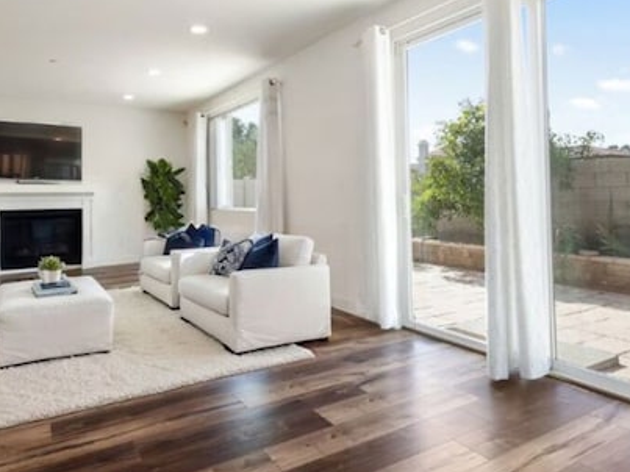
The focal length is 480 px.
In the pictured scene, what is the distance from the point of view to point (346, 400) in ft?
8.93

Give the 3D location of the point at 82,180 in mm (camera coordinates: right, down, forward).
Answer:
(-3728, -895, 7532)

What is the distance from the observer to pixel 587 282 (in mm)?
3037

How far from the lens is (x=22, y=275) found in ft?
22.5

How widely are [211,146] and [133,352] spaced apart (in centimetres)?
481

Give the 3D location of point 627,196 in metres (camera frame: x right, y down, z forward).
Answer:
(1.77, -0.23, 2.82)

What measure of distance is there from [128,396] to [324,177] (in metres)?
2.89

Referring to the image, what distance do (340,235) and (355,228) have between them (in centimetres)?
27

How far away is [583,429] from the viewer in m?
2.44

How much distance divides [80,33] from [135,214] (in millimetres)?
4100

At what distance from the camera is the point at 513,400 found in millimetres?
2750

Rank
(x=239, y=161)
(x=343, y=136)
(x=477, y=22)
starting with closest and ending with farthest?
(x=477, y=22), (x=343, y=136), (x=239, y=161)

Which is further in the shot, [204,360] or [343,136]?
[343,136]

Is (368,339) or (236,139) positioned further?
(236,139)

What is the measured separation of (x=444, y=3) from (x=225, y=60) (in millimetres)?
2723

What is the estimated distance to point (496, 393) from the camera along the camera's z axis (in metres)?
2.85

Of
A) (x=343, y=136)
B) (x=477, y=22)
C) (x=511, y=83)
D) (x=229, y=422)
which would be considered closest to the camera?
(x=229, y=422)

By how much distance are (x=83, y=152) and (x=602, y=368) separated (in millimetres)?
7349

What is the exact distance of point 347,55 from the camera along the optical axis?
4497mm

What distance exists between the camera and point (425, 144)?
4.07 metres

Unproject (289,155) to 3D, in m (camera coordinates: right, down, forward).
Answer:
(-0.29, -0.92, 5.44)

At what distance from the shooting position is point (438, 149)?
3.97m
